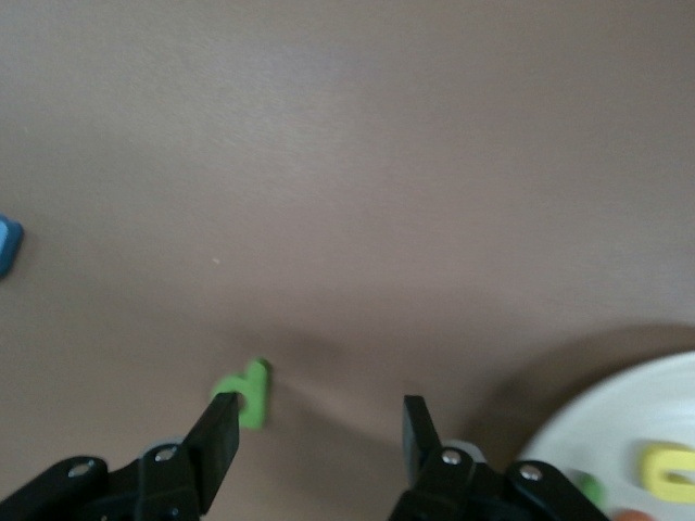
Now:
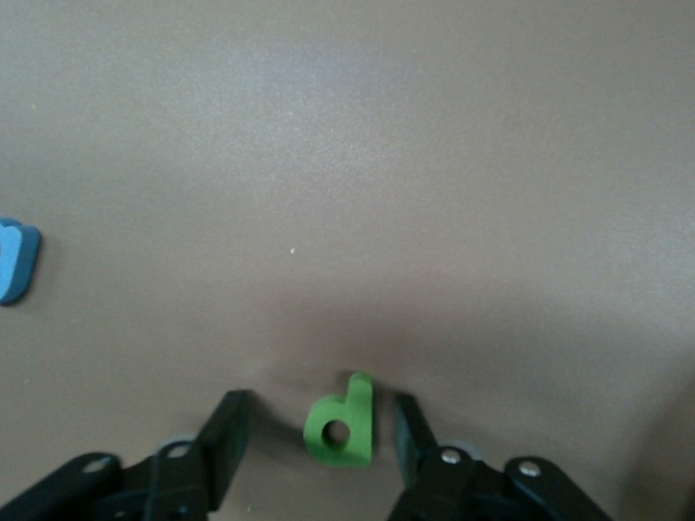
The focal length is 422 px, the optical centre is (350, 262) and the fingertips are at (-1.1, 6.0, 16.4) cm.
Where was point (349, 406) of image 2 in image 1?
[247, 381]
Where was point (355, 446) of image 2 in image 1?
[249, 412]
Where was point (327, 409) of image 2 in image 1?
[231, 383]
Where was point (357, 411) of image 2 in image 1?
[253, 385]
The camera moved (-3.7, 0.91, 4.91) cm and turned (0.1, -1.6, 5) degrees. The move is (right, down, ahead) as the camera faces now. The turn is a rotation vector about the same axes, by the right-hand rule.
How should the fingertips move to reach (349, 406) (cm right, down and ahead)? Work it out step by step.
Same point in image 1: (247, 381)
Lens distortion: small
Without the rotation = (247, 381) rotated by (-0.1, 1.6, -5) degrees = (270, 389)
Parallax in x = 270 - 349 = -79 px
Pixels from centre = 270 - 350 = -80 px
Depth = (focal length · move right - pixels from centre · move ahead) / parallax = (422 · (-3.7) - (-80) · 4.91) / (-79) = (-1561.4 - (-392.8)) / (-79) = -1168.6 / (-79) = 14.8 cm
Right of the camera = (x - centre x) · depth / focal length = (349 - 350) · 14.8 / 422 = 0.0 cm
Down from the camera = (y - centre y) · depth / focal length = (406 - 262) · 14.8 / 422 = 5.1 cm
Offset = (right, down, depth) - fingertips = (0.0, 5.1, 14.8) - (-1.1, 6.0, 16.4) = (1.1, -0.9, -1.6) cm
Between the fingers? maybe
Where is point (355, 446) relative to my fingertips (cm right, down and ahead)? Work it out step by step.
Same point in image 1: (249, 412)
Lens distortion: small
Without the rotation = (249, 412) rotated by (-0.1, 1.6, -5) degrees = (275, 420)
Parallax in x = 275 - 355 = -80 px
Pixels from centre = 275 - 350 = -75 px
Depth = (focal length · move right - pixels from centre · move ahead) / parallax = (422 · (-3.7) - (-75) · 4.91) / (-80) = (-1561.4 - (-368.25)) / (-80) = -1193.15 / (-80) = 14.9 cm
Right of the camera = (x - centre x) · depth / focal length = (355 - 350) · 14.9 / 422 = 0.2 cm
Down from the camera = (y - centre y) · depth / focal length = (446 - 262) · 14.9 / 422 = 6.5 cm
Offset = (right, down, depth) - fingertips = (0.2, 6.5, 14.9) - (-1.1, 6.0, 16.4) = (1.3, 0.5, -1.5) cm
Between the fingers? yes
